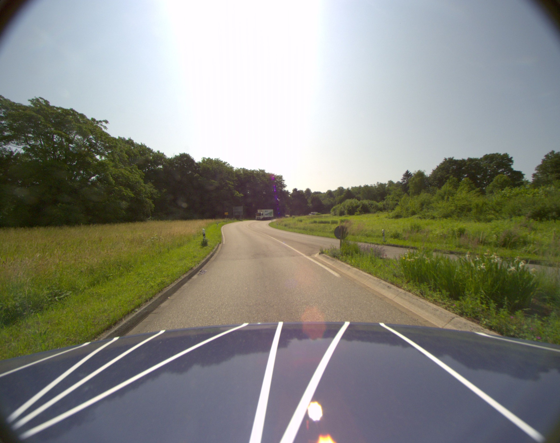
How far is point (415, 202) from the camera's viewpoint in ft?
102

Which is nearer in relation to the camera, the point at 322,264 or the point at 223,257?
the point at 322,264

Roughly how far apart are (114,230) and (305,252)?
21.4 metres

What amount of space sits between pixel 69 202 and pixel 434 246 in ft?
153

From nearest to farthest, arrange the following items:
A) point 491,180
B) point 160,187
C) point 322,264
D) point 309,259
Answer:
point 322,264, point 309,259, point 160,187, point 491,180

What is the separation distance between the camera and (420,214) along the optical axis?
1001 inches

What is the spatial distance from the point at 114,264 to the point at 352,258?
7.69 metres

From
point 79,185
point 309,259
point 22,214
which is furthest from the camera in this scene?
point 79,185

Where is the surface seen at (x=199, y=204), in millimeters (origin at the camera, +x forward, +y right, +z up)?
(62672, -26096, 6041)

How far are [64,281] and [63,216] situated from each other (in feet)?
109

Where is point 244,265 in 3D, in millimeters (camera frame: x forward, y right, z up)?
(7649, -1408, -1625)

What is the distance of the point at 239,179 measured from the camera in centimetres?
7981

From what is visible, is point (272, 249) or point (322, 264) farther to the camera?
point (272, 249)

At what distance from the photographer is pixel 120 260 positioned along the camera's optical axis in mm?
5950

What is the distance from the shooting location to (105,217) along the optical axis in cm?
3142

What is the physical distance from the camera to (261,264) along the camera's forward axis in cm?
783

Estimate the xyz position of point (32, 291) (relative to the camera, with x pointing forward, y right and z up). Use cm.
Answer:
(364, -460, -125)

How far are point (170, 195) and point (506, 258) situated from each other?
67208mm

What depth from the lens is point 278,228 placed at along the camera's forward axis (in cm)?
3397

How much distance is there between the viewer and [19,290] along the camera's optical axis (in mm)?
3560

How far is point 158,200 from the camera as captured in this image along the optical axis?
51.7 metres

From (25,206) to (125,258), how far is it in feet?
115

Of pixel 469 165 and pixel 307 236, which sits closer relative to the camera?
pixel 307 236
